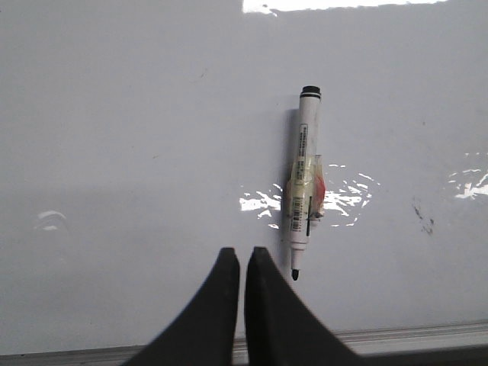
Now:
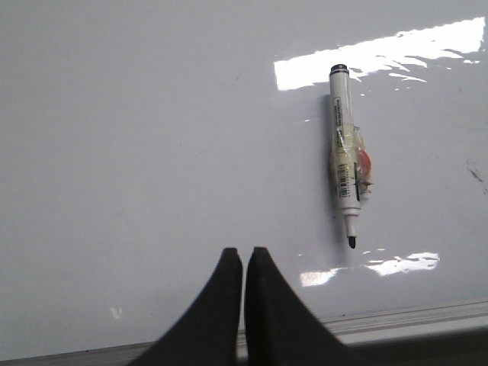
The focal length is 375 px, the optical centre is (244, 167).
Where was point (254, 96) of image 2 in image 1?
[218, 100]
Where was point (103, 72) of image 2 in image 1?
[43, 43]
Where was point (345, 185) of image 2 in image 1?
[297, 219]
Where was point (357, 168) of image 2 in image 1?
[312, 202]
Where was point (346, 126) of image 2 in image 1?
[308, 158]
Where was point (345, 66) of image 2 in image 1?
[317, 89]
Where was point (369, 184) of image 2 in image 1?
[320, 215]
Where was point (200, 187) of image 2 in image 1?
[150, 196]
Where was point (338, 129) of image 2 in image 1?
[300, 159]
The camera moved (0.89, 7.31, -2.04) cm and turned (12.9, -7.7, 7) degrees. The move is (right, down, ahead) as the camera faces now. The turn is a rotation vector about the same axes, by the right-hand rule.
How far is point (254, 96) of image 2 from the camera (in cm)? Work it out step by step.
Match in image 1: (218, 100)
Lens distortion: small
With the camera's turn undone = (218, 100) rotated by (-12.9, 7.7, -7) degrees = (266, 186)
Disparity in y = 186 − 96 = 90 px
Pixels from centre = 186 − 167 = 19 px
Depth = (focal length × move down − pixels from centre × move ahead) / disparity = (375 × 7.31 − 19 × (-2.04)) / 90 = (2741.25 − (-38.76)) / 90 = 2780.01 / 90 = 30.9 cm
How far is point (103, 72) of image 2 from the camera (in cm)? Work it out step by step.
Match in image 1: (43, 43)
Lens distortion: small
With the camera's turn undone = (43, 43) rotated by (-12.9, 7.7, -7) degrees = (103, 156)
Disparity in y = 156 − 72 = 84 px
Pixels from centre = 156 − 167 = -11 px
Depth = (focal length × move down − pixels from centre × move ahead) / disparity = (375 × 7.31 − (-11) × (-2.04)) / 84 = (2741.25 − 22.44) / 84 = 2718.81 / 84 = 32.4 cm
